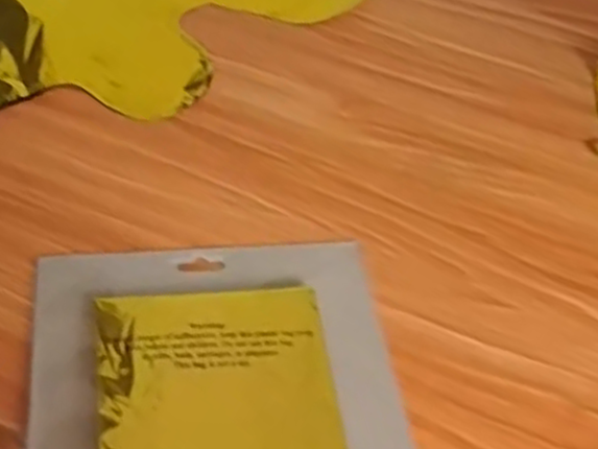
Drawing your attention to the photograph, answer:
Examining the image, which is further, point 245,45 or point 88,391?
point 245,45

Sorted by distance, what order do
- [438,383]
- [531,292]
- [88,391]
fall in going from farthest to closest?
[531,292] > [438,383] > [88,391]

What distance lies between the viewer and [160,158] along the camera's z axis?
1.671 ft

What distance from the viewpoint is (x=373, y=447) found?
40.5 cm

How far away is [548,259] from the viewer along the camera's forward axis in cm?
50.2

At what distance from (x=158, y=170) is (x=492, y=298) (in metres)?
0.216

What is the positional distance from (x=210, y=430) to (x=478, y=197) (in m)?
0.236

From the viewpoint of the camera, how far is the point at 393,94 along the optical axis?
0.568 m

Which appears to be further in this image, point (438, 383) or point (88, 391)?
point (438, 383)

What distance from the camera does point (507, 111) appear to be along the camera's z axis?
22.62 inches

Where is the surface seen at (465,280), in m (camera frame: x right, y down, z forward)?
(0.095, 0.032, 0.482)

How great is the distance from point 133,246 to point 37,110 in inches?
4.85

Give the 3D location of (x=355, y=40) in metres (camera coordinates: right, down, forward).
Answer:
(0.041, -0.138, 0.597)

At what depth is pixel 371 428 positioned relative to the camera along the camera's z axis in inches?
16.18

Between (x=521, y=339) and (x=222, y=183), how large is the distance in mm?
196

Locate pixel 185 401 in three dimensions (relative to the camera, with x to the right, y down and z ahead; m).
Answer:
(-0.058, 0.090, 0.399)

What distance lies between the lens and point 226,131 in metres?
0.527

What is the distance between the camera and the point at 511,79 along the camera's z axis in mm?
597

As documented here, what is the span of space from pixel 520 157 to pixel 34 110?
32.6cm

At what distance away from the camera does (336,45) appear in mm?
589

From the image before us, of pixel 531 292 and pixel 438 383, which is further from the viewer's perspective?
pixel 531 292

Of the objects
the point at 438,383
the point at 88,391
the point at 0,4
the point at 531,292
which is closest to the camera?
the point at 88,391

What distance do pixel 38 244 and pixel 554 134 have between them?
35.5 cm
